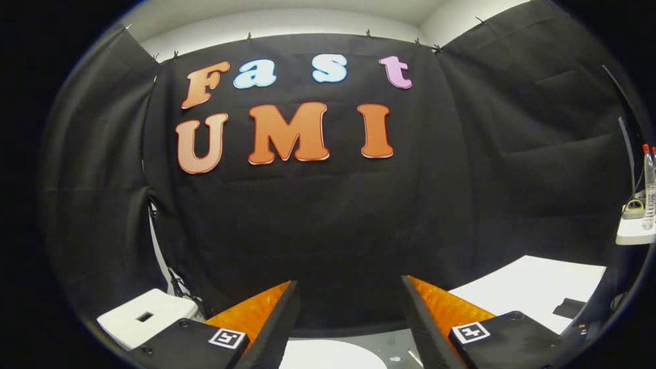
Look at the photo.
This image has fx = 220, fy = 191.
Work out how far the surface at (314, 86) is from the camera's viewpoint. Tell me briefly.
Looks like 1057 mm.
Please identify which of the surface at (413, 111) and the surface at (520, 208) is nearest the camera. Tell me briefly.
The surface at (520, 208), I think.
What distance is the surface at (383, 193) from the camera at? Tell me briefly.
Roughly 1052 mm from the viewpoint.
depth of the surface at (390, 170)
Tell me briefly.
1071 mm.
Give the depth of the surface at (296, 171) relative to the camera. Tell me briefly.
The surface at (296, 171) sits about 1033 mm away.
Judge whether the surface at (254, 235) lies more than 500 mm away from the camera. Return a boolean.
true
